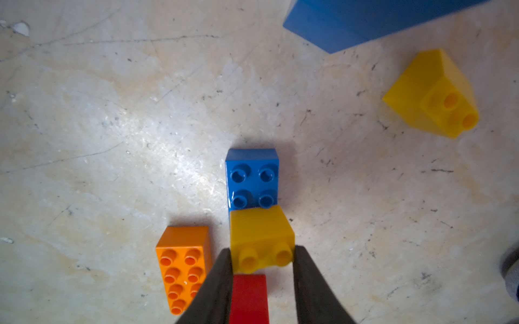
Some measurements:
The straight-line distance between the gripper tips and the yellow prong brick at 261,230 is 0.6 in.
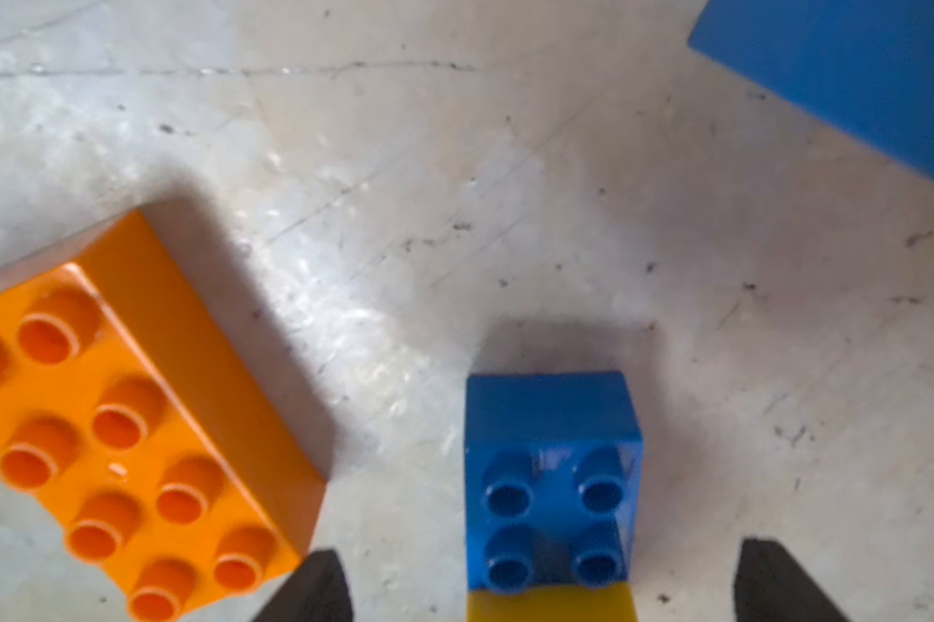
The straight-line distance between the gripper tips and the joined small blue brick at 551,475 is 0.8 in.
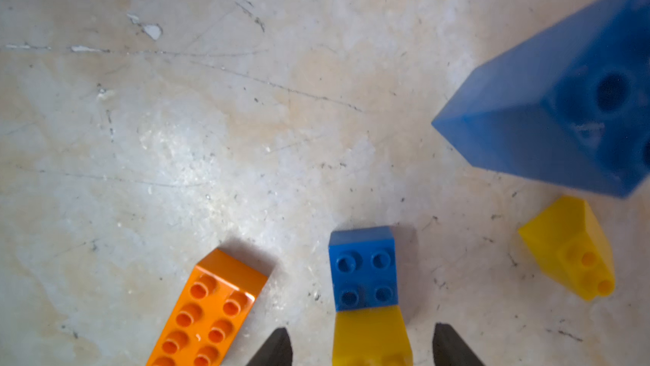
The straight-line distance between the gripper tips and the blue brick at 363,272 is 1.3 in.
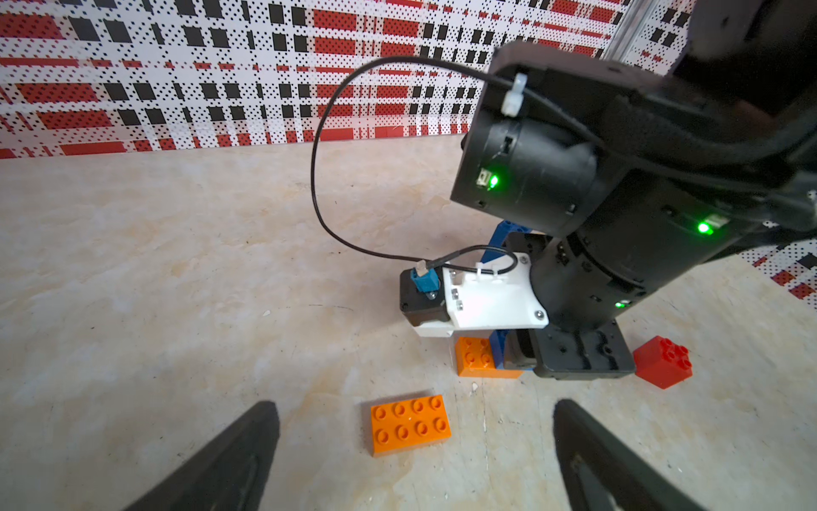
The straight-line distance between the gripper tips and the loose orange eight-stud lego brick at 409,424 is 6.3 in.
